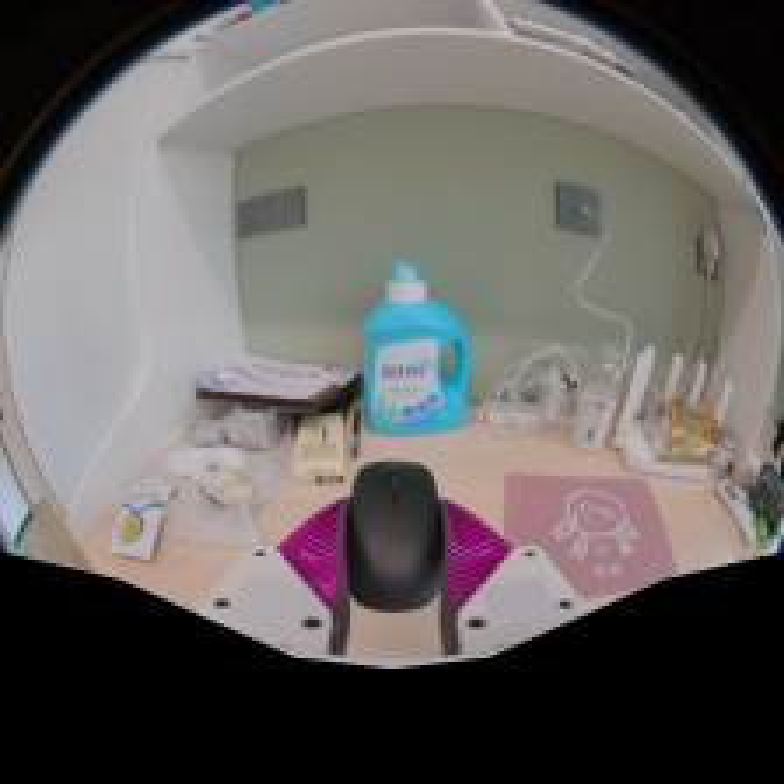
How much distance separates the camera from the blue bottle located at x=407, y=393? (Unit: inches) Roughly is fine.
Roughly 19 inches from the viewpoint.
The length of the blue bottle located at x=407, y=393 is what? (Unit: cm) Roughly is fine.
Maybe 27 centimeters.
